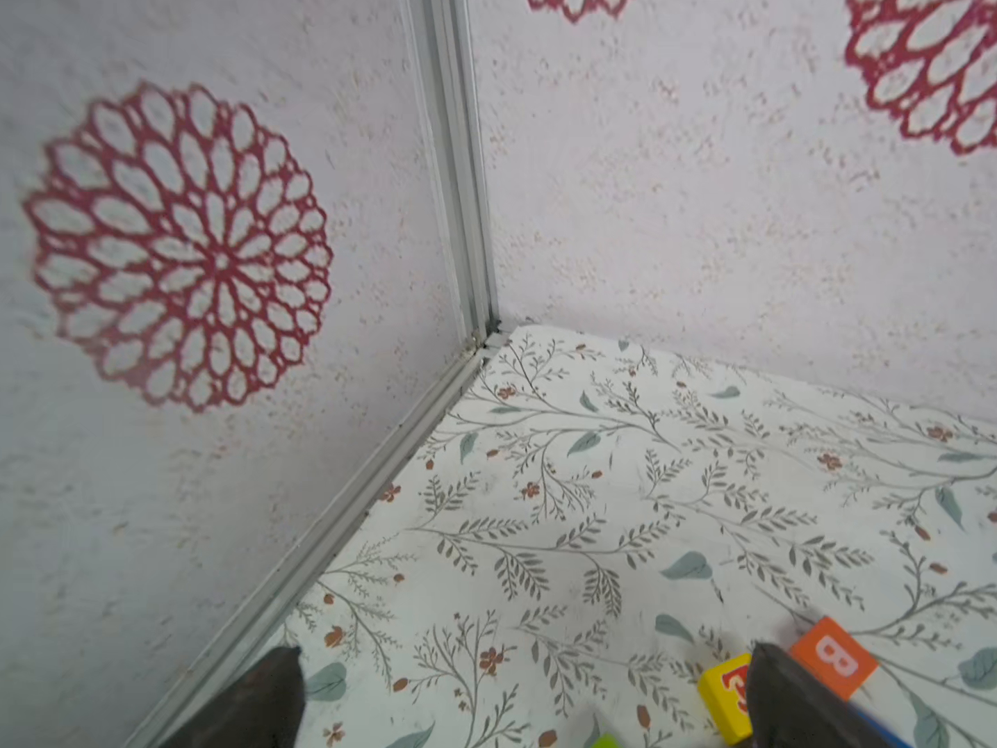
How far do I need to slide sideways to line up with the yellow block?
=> Right by 8.9 cm
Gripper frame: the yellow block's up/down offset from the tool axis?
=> Down by 12.1 cm
